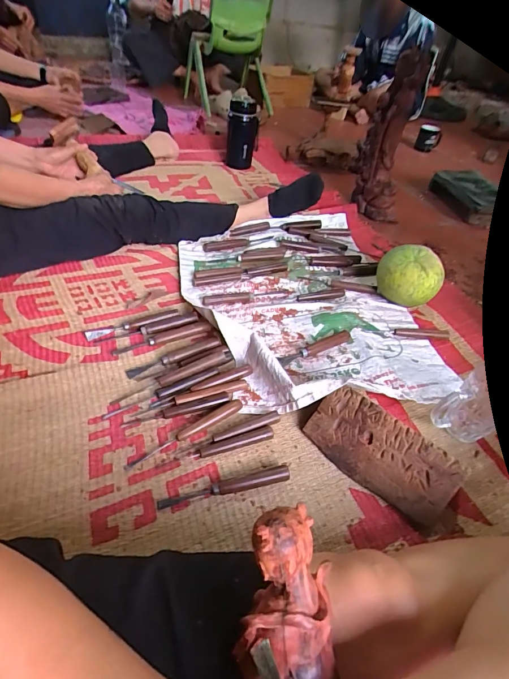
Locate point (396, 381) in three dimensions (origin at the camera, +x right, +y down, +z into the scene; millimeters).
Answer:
(248, 73, 644)

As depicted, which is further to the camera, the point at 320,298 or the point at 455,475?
the point at 320,298

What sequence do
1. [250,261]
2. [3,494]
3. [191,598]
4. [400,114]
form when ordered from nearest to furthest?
1. [191,598]
2. [3,494]
3. [250,261]
4. [400,114]

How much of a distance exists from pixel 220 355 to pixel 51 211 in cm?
46.3

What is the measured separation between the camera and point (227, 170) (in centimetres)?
128.7

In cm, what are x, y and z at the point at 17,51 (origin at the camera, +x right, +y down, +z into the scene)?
(-100.6, -122.5, 157.0)

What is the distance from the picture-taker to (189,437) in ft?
1.785

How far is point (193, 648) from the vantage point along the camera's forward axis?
279mm

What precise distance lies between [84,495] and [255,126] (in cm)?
120.0

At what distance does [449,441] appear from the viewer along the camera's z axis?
1.926ft

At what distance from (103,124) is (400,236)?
1.105m

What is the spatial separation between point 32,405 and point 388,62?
2221 millimetres

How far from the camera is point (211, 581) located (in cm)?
32.2

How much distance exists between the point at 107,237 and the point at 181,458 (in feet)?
1.755

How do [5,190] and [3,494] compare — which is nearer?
[3,494]

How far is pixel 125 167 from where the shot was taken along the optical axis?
118.6 cm

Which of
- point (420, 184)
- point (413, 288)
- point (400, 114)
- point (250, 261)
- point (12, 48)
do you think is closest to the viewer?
point (413, 288)

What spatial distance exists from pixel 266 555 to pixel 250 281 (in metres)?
0.634

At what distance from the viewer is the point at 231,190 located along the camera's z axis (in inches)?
46.34

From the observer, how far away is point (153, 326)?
0.685 metres

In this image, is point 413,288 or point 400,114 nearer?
point 413,288

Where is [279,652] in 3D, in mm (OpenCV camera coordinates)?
(16, 207, 244)

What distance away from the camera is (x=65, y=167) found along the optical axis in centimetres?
90.7
